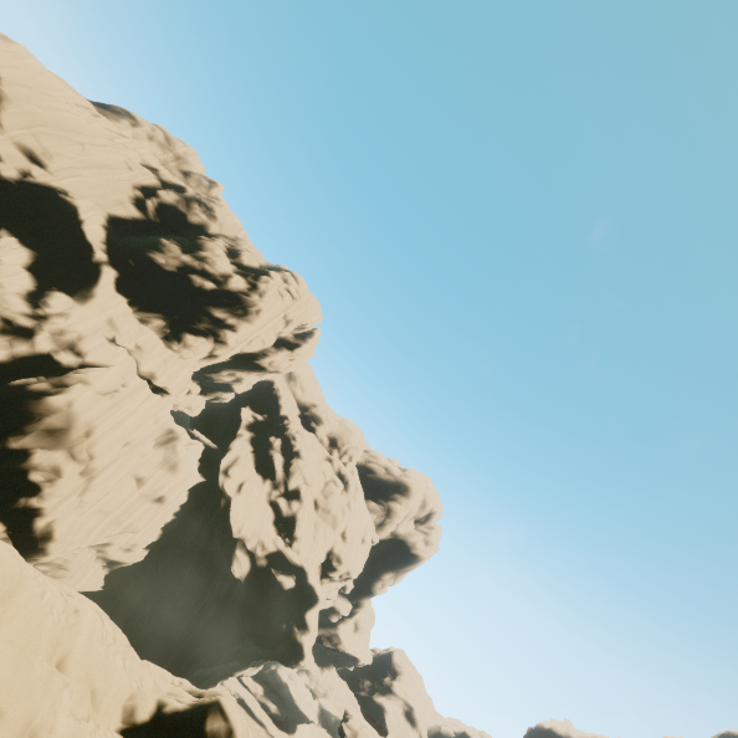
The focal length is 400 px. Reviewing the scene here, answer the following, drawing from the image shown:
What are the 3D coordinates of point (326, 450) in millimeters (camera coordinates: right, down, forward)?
(-6731, 12972, 63478)

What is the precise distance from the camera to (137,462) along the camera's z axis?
33.7 metres

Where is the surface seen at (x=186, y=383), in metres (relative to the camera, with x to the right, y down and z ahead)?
(-16.61, 1.33, 36.91)

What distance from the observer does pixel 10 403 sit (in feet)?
85.7

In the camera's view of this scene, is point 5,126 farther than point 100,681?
Yes

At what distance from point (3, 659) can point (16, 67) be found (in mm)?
45817

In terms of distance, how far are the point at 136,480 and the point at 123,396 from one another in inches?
367

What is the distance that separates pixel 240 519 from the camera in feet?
137

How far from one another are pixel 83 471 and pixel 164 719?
25.7m

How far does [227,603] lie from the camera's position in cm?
3958

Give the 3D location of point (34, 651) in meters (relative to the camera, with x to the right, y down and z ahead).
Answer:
(-6.44, 5.45, 7.86)

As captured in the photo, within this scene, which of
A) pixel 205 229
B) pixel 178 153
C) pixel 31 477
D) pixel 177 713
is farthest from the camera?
pixel 178 153

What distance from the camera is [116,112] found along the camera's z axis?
45784 mm

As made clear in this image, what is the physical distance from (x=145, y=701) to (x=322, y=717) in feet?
292

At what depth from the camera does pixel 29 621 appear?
8.01m

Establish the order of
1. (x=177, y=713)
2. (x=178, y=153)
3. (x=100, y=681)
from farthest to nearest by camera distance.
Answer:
(x=178, y=153) > (x=177, y=713) > (x=100, y=681)

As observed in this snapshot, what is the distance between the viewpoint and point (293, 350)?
48406mm

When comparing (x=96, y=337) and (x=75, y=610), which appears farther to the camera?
(x=96, y=337)

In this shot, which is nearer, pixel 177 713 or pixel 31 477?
pixel 177 713

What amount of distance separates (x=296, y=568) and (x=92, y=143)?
4660 centimetres

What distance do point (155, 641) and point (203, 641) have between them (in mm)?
3945

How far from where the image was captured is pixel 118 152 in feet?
137

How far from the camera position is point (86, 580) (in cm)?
3229
